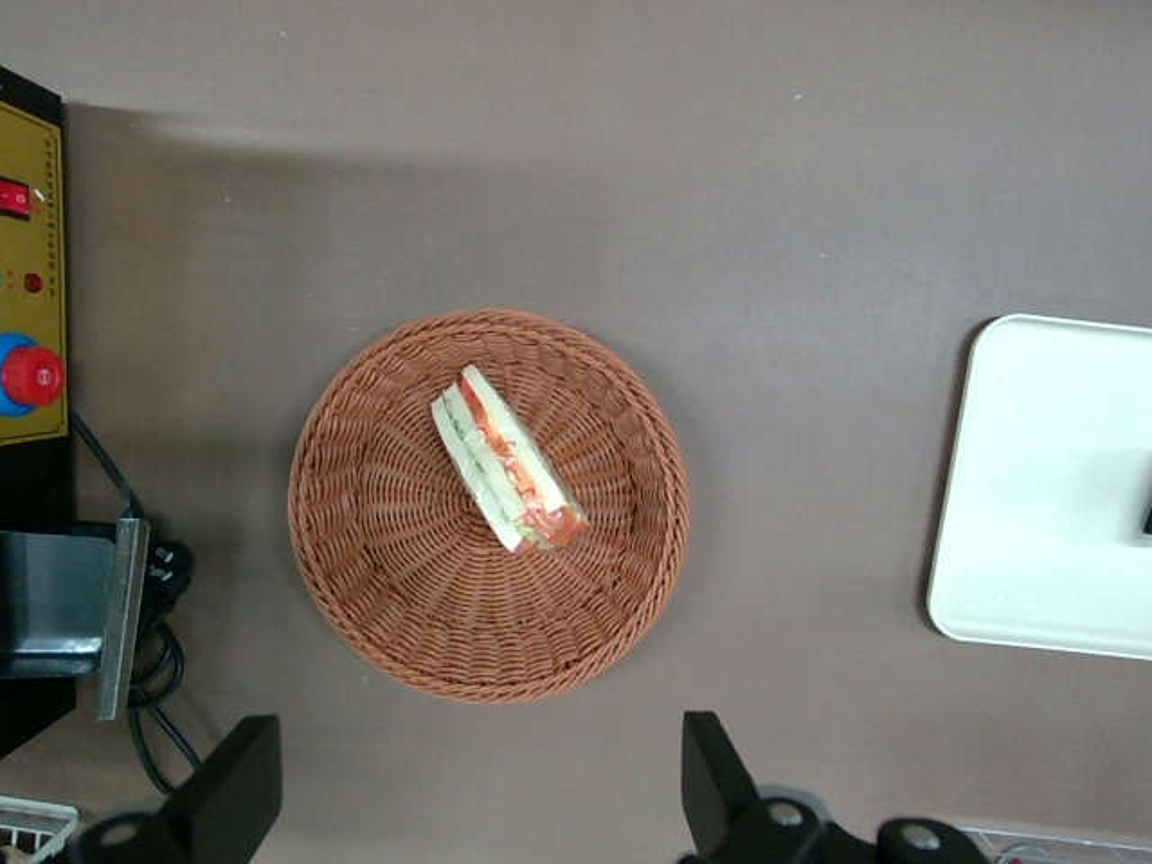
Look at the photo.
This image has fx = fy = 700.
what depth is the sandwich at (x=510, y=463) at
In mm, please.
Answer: 454 millimetres
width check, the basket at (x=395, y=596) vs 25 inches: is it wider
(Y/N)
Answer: N
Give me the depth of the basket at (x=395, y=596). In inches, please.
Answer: 22.0 inches
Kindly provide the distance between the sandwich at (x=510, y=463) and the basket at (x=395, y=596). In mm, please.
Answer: 185 millimetres
